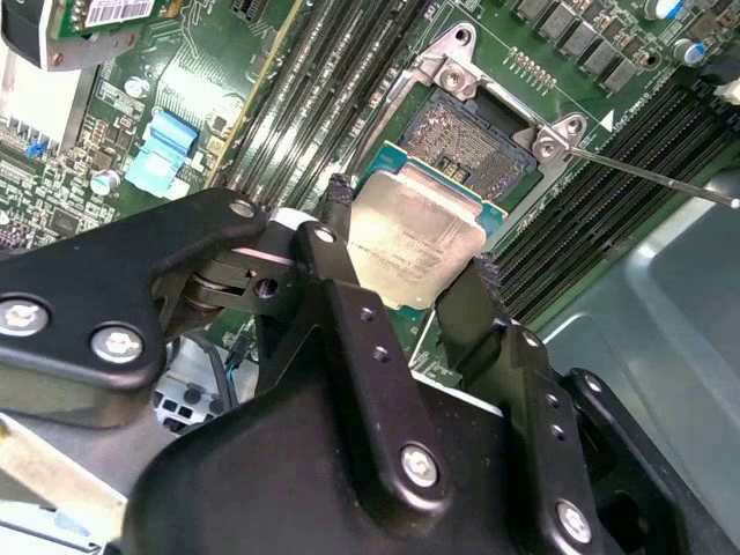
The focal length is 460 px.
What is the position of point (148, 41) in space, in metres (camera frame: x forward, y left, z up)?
(0.166, 0.080, 0.086)

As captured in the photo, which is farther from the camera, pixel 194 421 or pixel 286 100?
pixel 194 421

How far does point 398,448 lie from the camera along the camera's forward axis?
62 millimetres

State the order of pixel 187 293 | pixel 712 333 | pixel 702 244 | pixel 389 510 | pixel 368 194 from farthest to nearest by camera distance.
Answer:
pixel 702 244, pixel 712 333, pixel 368 194, pixel 187 293, pixel 389 510

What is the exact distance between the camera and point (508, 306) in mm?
225

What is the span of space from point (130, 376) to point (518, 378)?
0.075m

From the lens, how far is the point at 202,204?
9.8 cm

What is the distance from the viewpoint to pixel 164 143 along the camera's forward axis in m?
0.184

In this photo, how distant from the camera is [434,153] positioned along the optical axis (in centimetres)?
18.2

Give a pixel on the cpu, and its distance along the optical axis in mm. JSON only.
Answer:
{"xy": [415, 242], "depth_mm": 145}

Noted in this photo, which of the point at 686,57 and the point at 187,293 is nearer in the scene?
the point at 187,293

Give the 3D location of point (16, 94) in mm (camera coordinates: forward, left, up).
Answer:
(170, 132, 68)

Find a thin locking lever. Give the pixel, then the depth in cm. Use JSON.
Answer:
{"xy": [650, 176], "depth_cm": 13.8}

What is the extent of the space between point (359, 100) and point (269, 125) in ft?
0.118

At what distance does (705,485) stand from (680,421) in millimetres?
21

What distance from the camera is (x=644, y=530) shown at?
0.084 m

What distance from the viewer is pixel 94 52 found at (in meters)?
0.126

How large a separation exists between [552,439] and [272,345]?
0.062 m

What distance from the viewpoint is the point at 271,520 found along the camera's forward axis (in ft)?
0.173
